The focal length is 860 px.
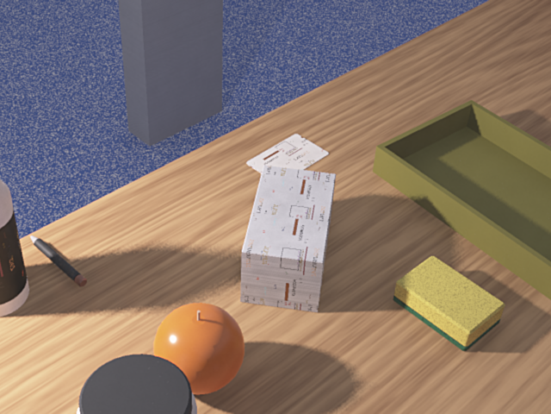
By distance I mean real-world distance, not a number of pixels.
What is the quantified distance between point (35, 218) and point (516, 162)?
1.49 m

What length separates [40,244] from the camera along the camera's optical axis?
85.9 cm

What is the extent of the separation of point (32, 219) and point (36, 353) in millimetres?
1487

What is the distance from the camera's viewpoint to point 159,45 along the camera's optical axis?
2275 mm

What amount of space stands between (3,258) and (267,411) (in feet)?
0.88

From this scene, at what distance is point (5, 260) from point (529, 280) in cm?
50.4

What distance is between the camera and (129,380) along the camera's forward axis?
59.4 centimetres

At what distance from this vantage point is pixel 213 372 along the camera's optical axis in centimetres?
70.1

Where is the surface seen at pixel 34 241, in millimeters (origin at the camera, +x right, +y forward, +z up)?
(-242, 864, -34)

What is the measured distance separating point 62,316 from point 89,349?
4.9 centimetres

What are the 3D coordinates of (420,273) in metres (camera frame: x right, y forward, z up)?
(0.140, 0.828, -0.064)

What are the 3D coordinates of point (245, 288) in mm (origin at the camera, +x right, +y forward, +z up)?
(-28, 811, -77)

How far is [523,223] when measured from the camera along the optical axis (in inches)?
36.55

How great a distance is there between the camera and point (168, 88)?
2381 mm

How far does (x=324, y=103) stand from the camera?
109.4 cm

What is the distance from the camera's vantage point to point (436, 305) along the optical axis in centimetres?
79.7

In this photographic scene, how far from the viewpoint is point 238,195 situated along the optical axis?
37.27 inches
